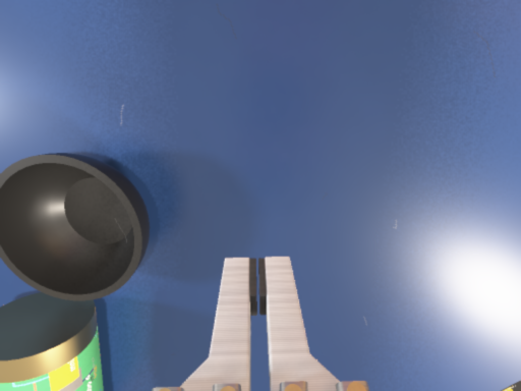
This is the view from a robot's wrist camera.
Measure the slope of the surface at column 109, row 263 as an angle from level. 56 degrees
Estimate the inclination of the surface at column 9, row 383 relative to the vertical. 79 degrees
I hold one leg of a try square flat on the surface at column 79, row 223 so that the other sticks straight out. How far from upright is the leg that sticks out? 0 degrees
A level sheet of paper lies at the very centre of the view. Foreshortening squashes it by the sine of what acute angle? 73 degrees
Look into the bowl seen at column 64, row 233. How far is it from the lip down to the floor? 3.5 centimetres
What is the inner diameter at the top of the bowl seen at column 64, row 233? 7.8 centimetres
